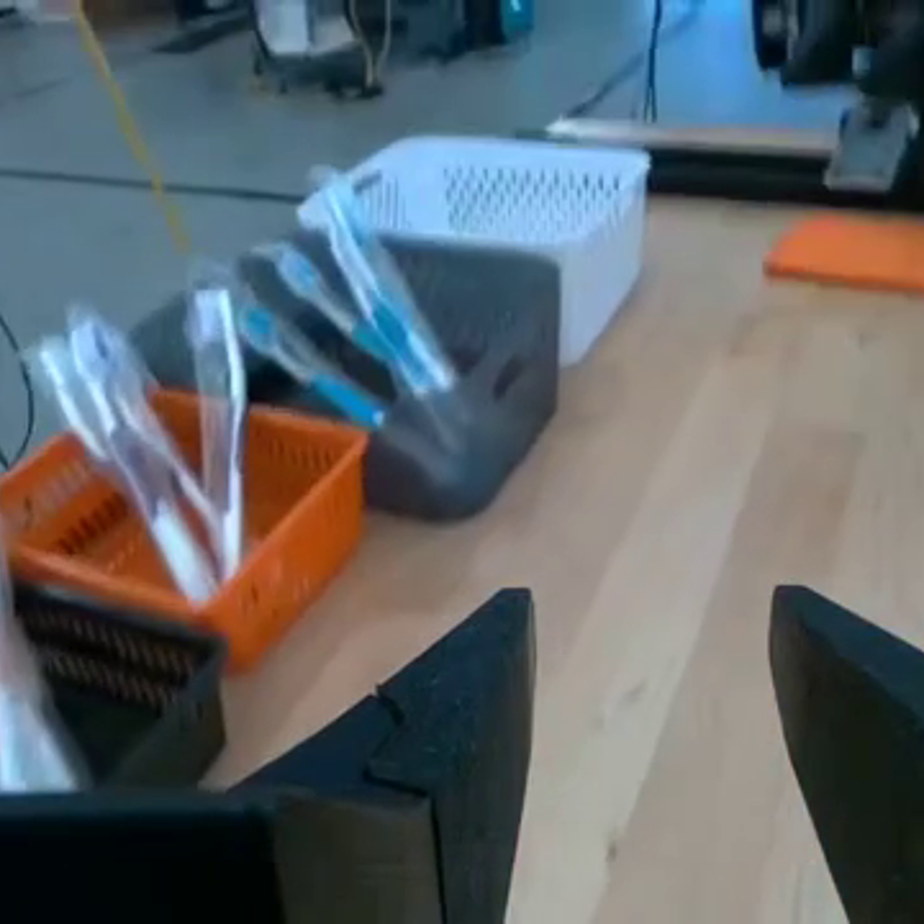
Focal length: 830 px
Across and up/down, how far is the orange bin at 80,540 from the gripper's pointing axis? It's 24.9 cm to the left and 11.4 cm down in the gripper's frame.
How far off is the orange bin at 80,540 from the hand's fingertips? The gap is 38.4 cm.
